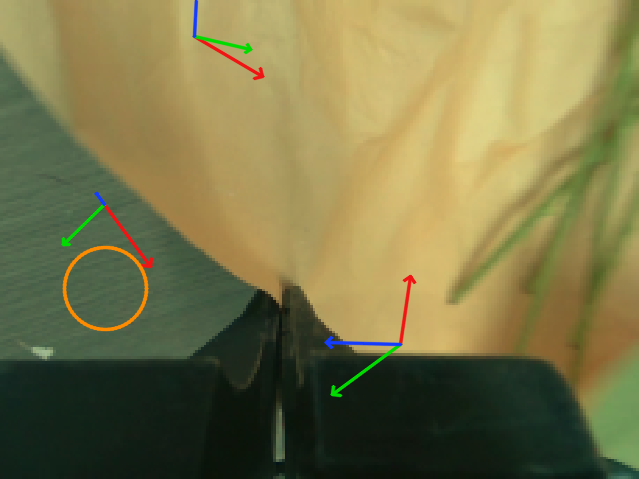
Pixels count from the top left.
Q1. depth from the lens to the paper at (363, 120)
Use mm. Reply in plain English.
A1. Looking through the camera, the paper at (363, 120) is about 202 millimeters away.

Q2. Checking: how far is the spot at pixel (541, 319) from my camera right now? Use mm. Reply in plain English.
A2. Looking through the camera, the spot at pixel (541, 319) is about 236 millimeters away.

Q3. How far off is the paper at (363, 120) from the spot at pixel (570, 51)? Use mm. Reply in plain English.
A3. A straight line from the spot at pixel (570, 51) to the paper at (363, 120) would be 103 millimeters long.

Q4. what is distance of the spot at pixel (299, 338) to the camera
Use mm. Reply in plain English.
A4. Relative to the camera, the spot at pixel (299, 338) sits at a depth of 94 millimeters.

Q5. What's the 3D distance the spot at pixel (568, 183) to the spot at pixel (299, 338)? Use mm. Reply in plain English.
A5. The straight-line distance between the spot at pixel (568, 183) and the spot at pixel (299, 338) is 189 millimeters.

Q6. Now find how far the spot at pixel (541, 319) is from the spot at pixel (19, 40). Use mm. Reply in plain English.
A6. distance from the spot at pixel (19, 40) to the spot at pixel (541, 319) is roughly 294 millimeters

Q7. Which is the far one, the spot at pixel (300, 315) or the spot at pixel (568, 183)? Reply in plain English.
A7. From the camera's viewpoint, the farther of the spot at pixel (300, 315) and the spot at pixel (568, 183) is the spot at pixel (568, 183).

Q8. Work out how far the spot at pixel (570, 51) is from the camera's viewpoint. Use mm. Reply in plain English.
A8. The spot at pixel (570, 51) lies at roughly 210 millimeters from the camera.

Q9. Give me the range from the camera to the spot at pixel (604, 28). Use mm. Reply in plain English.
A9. Relative to the camera, the spot at pixel (604, 28) sits at a depth of 210 millimeters.

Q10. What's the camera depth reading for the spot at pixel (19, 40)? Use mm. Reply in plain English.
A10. By my estimate, the spot at pixel (19, 40) is 190 millimeters from the camera.

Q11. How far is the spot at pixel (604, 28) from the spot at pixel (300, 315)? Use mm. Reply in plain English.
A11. The distance of the spot at pixel (604, 28) from the spot at pixel (300, 315) is about 206 millimeters.

